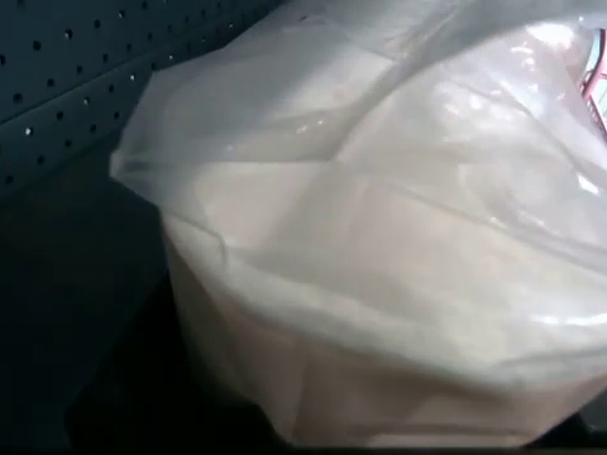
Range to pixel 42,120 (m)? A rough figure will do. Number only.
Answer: 0.30
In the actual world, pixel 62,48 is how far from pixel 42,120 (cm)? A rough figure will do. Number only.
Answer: 5
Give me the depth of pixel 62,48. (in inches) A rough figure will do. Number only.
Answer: 12
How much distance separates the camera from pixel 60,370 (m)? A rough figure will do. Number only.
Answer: 0.23
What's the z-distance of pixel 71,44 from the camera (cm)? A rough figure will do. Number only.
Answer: 30
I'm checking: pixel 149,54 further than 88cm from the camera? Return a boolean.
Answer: false
